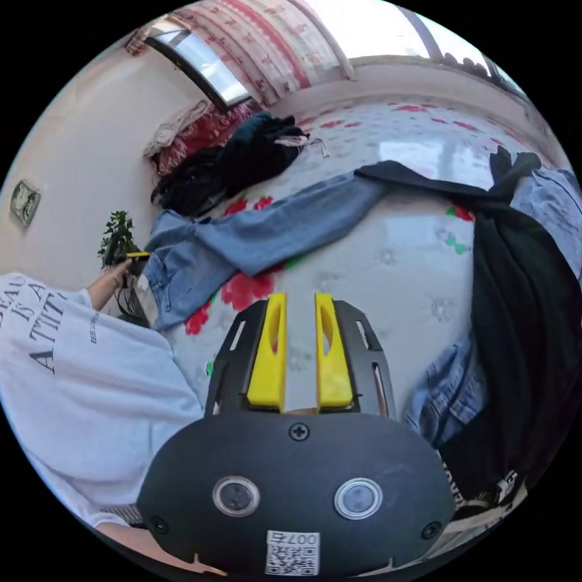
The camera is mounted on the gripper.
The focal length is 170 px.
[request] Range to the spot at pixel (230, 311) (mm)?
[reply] 435
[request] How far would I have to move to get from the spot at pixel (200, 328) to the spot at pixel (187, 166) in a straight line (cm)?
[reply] 85.7
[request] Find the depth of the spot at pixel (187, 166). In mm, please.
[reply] 686
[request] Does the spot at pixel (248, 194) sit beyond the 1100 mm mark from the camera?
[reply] No
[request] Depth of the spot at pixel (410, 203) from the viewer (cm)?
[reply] 32.1
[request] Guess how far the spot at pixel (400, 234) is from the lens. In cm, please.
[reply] 30.7
